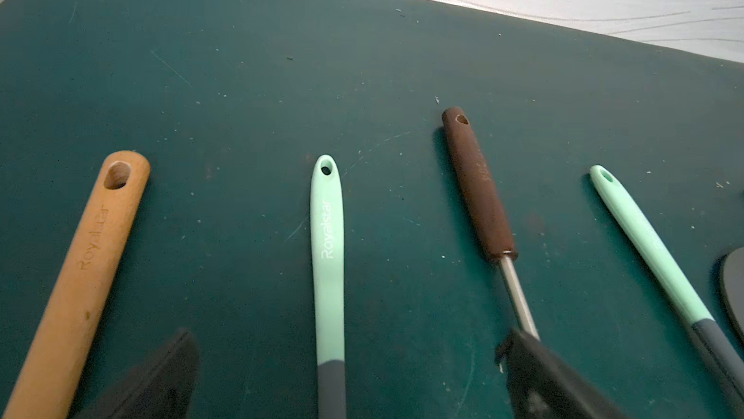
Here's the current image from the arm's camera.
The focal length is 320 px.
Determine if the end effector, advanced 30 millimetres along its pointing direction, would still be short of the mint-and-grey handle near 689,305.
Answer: Yes.
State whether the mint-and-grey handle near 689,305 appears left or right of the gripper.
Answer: right
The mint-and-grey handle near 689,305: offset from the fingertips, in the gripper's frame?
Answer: 198 millimetres right, 63 millimetres down, 69 millimetres forward.
